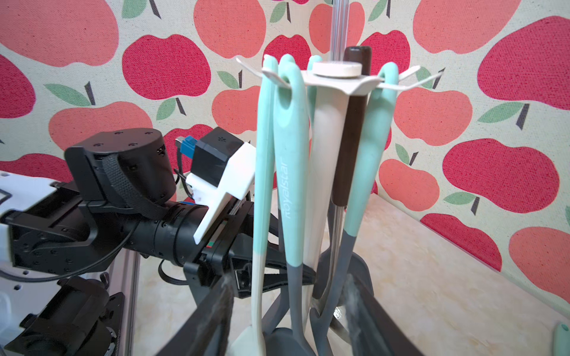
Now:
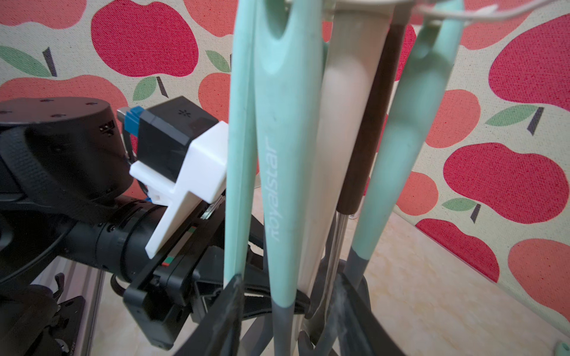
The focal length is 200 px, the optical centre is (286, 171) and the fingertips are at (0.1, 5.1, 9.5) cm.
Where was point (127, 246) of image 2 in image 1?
[177, 238]
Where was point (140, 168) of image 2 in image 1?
[194, 178]
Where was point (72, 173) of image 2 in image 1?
[138, 186]
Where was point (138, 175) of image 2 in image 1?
[192, 182]
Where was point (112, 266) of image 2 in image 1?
[166, 253]
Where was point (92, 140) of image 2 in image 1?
[153, 160]
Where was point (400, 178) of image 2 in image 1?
[368, 182]
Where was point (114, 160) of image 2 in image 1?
[165, 174]
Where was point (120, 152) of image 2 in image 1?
[168, 167]
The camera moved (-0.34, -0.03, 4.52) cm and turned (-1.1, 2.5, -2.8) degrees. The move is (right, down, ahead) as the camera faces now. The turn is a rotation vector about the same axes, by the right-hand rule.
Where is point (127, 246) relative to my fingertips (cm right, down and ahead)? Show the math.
Same point in image 1: (177, 238)
Lens distortion: small
Without the rotation = (177, 238) rotated by (1.1, -2.5, 2.8) degrees = (163, 230)
Shift in x = 163 - 127 = 36 px
Pixels from centre = 163 - 286 = -123 px
Depth = (focal length × move right - pixels from centre × move ahead) / shift = (200 × (-0.34) - (-123) × 4.52) / 36 = (-68 - (-555.96)) / 36 = 487.96 / 36 = 13.6 cm
Right of the camera ≈ -10.9 cm
Down from the camera ≈ 4.8 cm
Offset = (right, down, depth) - fingertips = (-10.9, 4.8, 13.6) - (0.1, 5.1, 9.5) = (-11.0, -0.3, 4.1) cm
Is that point where the fingertips would close? no
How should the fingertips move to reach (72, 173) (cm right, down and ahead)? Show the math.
Same point in image 1: (138, 186)
Lens distortion: small
Without the rotation = (138, 186) rotated by (1.1, -2.5, 2.8) degrees = (124, 175)
Shift in x = 124 - 72 = 52 px
Pixels from centre = 124 - 286 = -162 px
Depth = (focal length × move right - pixels from centre × move ahead) / shift = (200 × (-0.34) - (-162) × 4.52) / 52 = (-68 - (-732.24)) / 52 = 664.24 / 52 = 12.8 cm
Right of the camera = (x - centre x) × depth / focal length = (72 - 286) × 12.8 / 200 = -13.7 cm
Down from the camera = (y - centre y) × depth / focal length = (173 - 171) × 12.8 / 200 = 0.1 cm
Offset = (right, down, depth) - fingertips = (-13.7, 0.1, 12.8) - (0.1, 5.1, 9.5) = (-13.8, -5.0, 3.3) cm
Is that point where the fingertips would close? no
